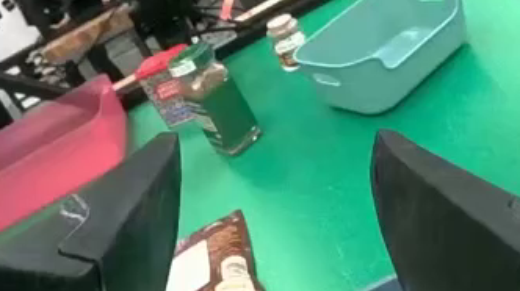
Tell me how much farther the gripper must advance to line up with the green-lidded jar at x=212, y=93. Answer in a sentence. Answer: For the fingertips to be even with the green-lidded jar at x=212, y=93, the arm must advance 34.1 centimetres.
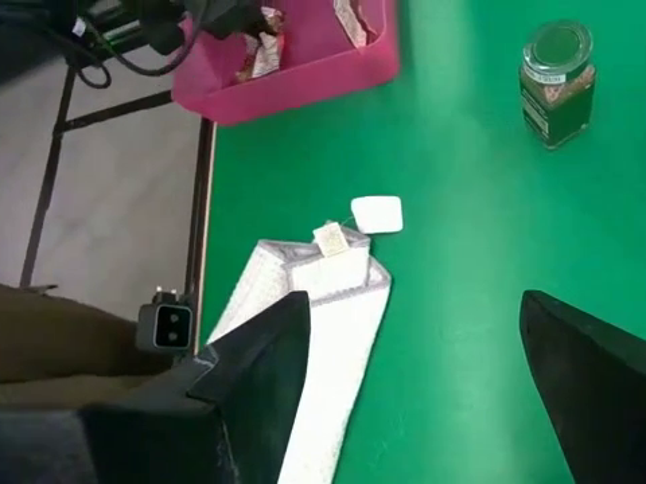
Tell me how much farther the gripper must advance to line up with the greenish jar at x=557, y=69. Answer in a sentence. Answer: For the fingertips to be even with the greenish jar at x=557, y=69, the arm must advance 21.8 centimetres.
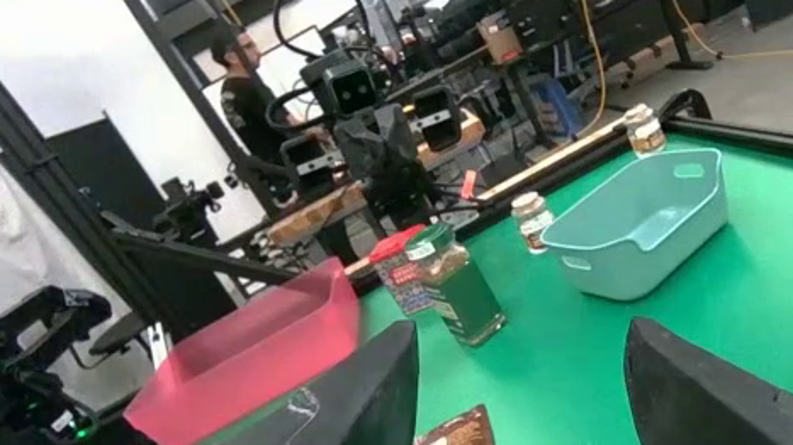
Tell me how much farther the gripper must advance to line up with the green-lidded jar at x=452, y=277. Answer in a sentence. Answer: For the fingertips to be even with the green-lidded jar at x=452, y=277, the arm must advance 34.1 centimetres.
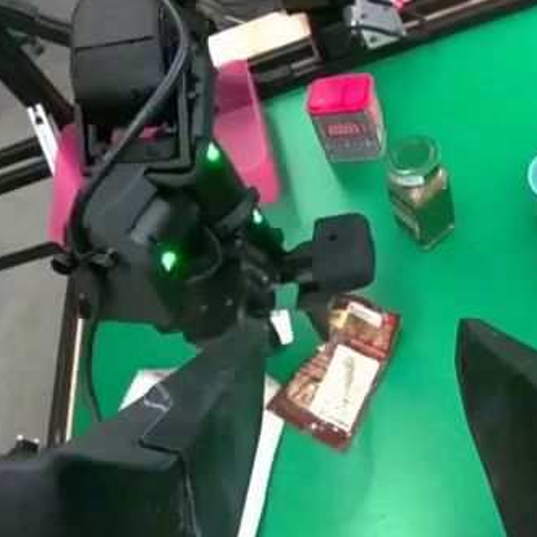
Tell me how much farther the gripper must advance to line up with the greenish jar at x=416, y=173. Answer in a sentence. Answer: For the fingertips to be even with the greenish jar at x=416, y=173, the arm must advance 31.7 centimetres.
